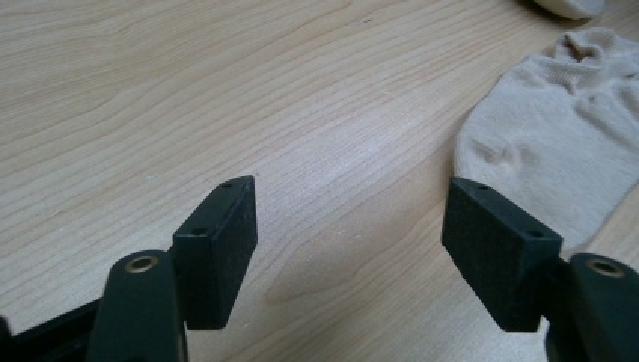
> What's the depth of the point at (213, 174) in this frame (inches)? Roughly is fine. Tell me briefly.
Depth: 6 inches.
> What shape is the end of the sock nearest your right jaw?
Rounded
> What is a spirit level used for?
It is used to check whether a surface is perfectly horizontal or vertical.
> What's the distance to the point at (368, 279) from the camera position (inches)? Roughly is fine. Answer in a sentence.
The point at (368, 279) sits about 5 inches away.
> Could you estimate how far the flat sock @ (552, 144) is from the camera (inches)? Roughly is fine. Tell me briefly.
7 inches or so.
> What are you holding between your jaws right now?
Nothing, they're empty
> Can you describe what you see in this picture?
A beige sock lies on a light wood-grain surface near two black gripper jaws, with part of a pale object at the top edge.
